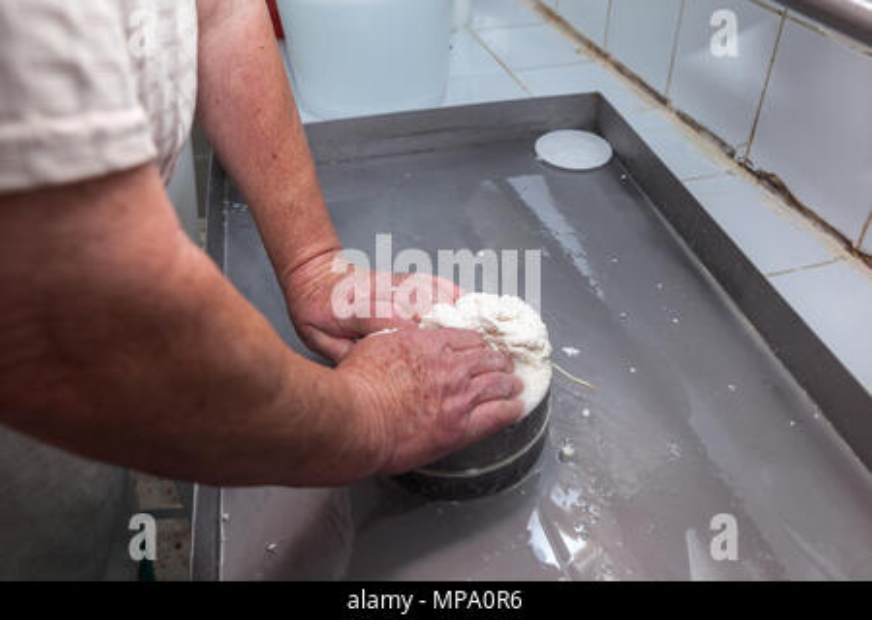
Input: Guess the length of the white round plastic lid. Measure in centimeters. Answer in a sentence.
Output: Taking its longest dimension, the white round plastic lid measures about 10 centimetres.
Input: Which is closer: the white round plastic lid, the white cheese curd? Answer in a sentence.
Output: Of the white round plastic lid and the white cheese curd, the one in front from the camera's view is the white cheese curd.
